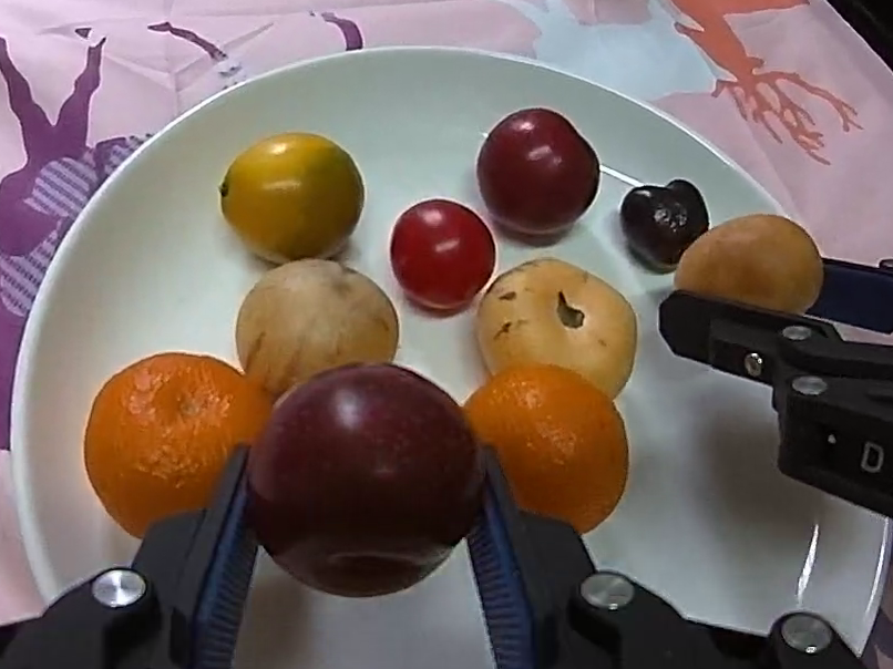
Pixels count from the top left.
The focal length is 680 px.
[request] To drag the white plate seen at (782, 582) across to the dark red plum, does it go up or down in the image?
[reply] Up
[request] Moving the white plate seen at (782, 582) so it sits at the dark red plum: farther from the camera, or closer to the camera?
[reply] Closer
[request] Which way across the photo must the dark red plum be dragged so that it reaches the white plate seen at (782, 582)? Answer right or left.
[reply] Right
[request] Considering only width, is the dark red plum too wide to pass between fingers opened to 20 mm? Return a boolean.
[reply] True
